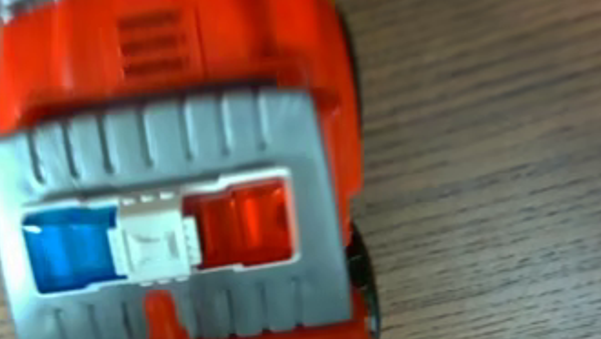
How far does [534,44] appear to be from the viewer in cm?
13.5

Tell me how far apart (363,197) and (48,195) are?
0.287 feet

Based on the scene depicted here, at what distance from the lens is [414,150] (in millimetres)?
137

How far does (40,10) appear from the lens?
7.9cm

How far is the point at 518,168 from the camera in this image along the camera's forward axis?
142 millimetres

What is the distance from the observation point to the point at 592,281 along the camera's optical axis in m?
0.152

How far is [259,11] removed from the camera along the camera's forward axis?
8.0 centimetres

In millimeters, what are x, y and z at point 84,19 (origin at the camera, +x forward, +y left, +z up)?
(76, 29, 20)

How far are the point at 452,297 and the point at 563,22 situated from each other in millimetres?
66

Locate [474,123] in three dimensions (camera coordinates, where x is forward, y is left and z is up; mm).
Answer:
(138, -37, 10)

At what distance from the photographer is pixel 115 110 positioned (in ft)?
0.207

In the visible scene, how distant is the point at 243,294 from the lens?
0.217 ft

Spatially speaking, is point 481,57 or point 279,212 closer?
point 279,212

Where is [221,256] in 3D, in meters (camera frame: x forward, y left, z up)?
(0.064, 0.009, -0.010)

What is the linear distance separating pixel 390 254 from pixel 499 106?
0.133 ft

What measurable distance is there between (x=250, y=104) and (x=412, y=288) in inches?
3.77

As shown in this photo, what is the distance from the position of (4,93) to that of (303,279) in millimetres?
48

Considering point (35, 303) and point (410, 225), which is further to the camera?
point (410, 225)

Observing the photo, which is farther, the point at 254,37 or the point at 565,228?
the point at 565,228

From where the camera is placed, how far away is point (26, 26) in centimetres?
7.9
